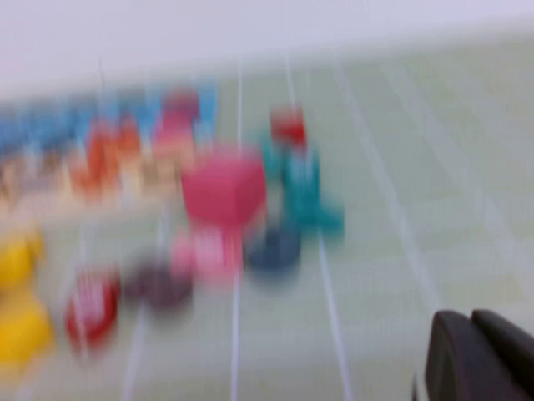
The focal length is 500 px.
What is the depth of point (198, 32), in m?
0.54
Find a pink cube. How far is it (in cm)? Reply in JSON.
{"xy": [225, 192], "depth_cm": 29.6}
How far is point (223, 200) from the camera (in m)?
0.30
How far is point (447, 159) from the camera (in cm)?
36.2
